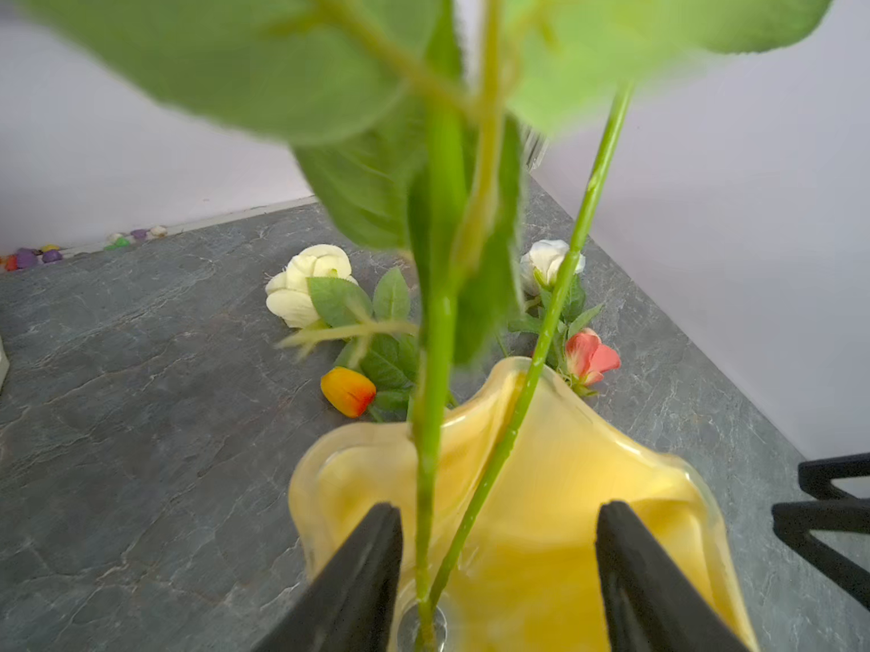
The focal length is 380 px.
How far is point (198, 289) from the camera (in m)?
0.358
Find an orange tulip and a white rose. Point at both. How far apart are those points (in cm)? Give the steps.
Orange tulip: pixel (348, 389), depth ≈ 31.7 cm
White rose: pixel (322, 261), depth ≈ 35.7 cm
Offset in the image plane ≈ 11.1 cm
Depth offset = 35.7 - 31.7 = 4.0 cm
Distance = sqrt(offset in the image plane^2 + depth offset^2) = sqrt(11.1^2 + 4.0^2) = 11.8 cm
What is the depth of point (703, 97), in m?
0.464
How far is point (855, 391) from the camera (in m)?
0.441
